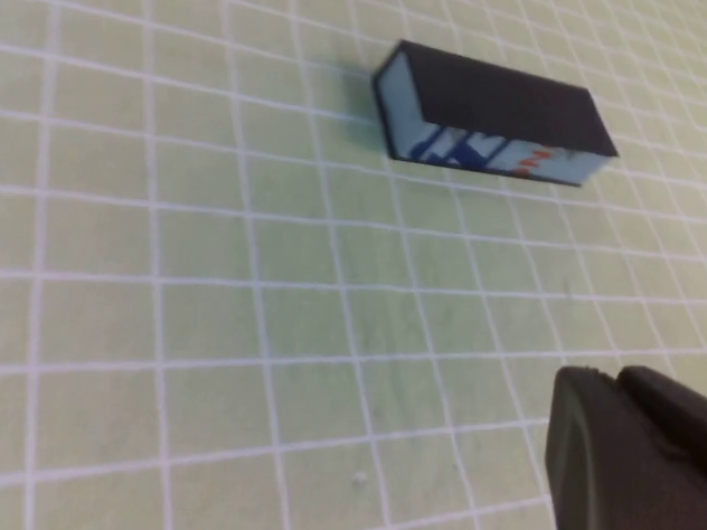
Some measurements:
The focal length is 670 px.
* **estimated depth of the spot at (402, 169) (m):** 0.401
* **the spot at (430, 291) depth value (m):** 0.361
* **farther item, the spot at (568, 338) vs the spot at (74, 236):** spot at (568, 338)
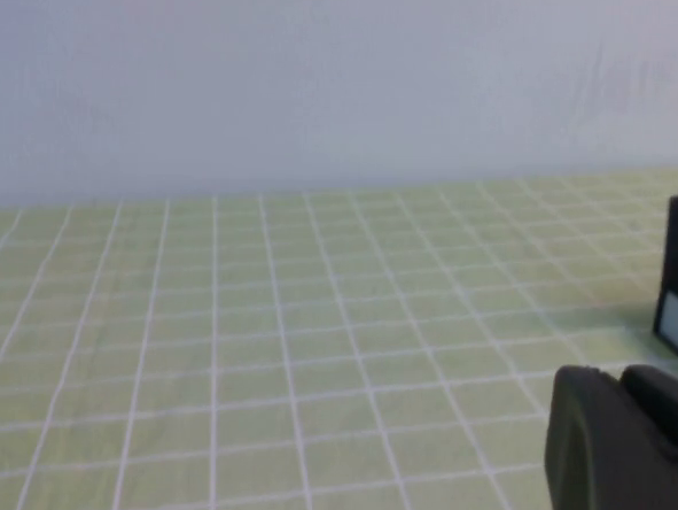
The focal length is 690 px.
* **estimated depth of the spot at (613, 392) (m):** 0.098
* **the spot at (400, 145) depth value (m):** 0.828
* **farther item, the spot at (102, 134) vs the spot at (148, 335):** spot at (102, 134)
